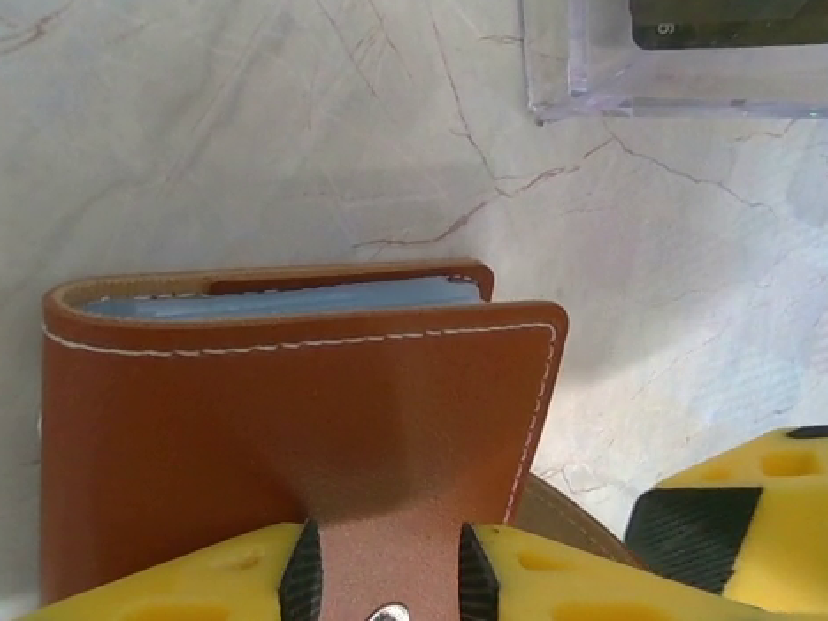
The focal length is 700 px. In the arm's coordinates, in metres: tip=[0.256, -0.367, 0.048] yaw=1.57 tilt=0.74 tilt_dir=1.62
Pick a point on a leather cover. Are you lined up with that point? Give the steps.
Leather cover: at (384, 427)
Where the gripper would land if lowered vertically: (356, 532)
Offset right in the image ≈ 0.006 m
Offset up in the image ≈ 0.016 m
Image right, in the arm's axes = (cos(yaw), sin(yaw)) = (cos(1.57), sin(1.57)) = (0.001, 1.000)
Image up, in the arm's axes = (-sin(yaw), cos(yaw)) = (-1.000, 0.001)
Move = offset right × image right + offset up × image up = 0.006 × (0.001, 1.000) + 0.016 × (-1.000, 0.001) = (-0.016, 0.006) m
Target = tip + move = (0.256, -0.367) + (-0.016, 0.006) = (0.240, -0.361) m
Length of the move = √((-0.016)² + 0.006²) = 0.017 m
Lined up (within 0.02 m)? 0.017 < 0.02, so yes
